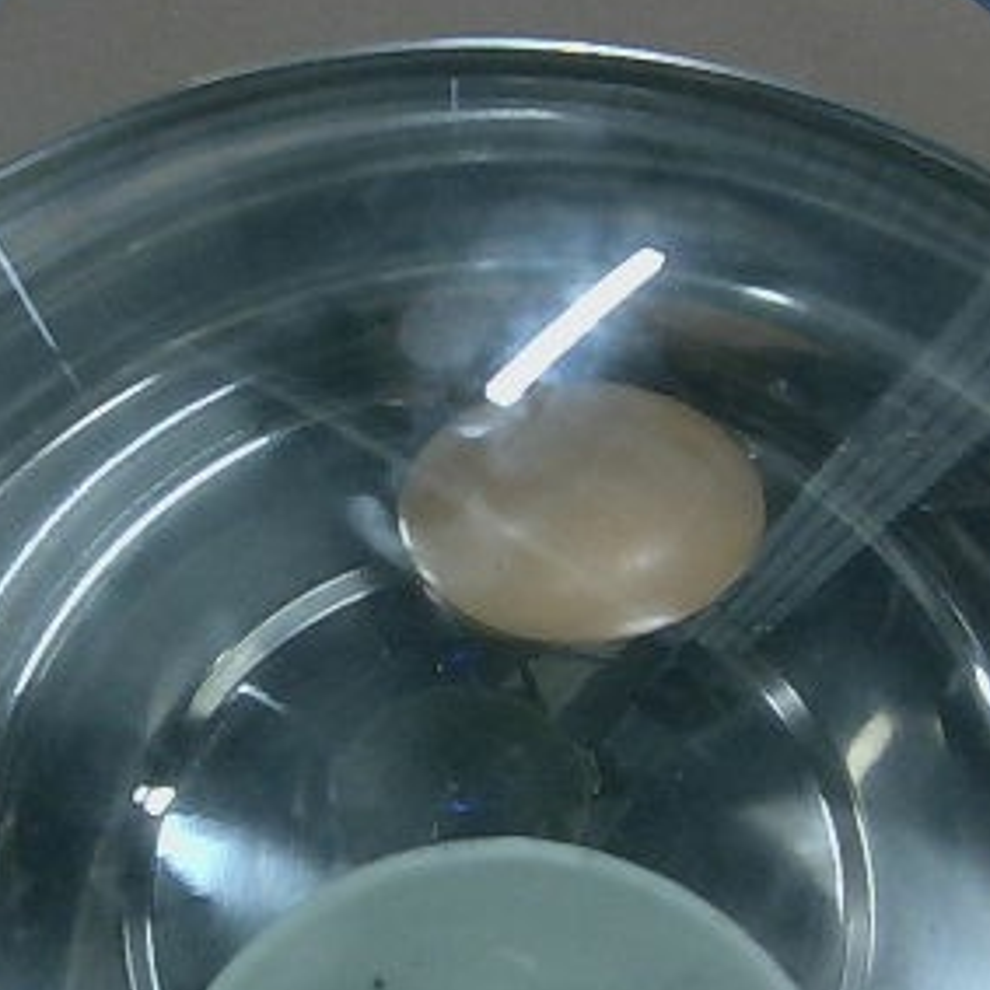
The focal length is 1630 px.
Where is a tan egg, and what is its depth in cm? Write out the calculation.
Position in the image: (578, 515)
Edge pixels: (400, 512), (764, 512)
Size in pixels = 764 - 400 = 364 px
Actual size ≈ 6.0 cm
Depth = focal length · actual size / size in pixels = 1630 · 6.0 / 364 = 26.9 cm
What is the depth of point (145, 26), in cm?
33.2
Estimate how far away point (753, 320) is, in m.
0.222
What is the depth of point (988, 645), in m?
0.261
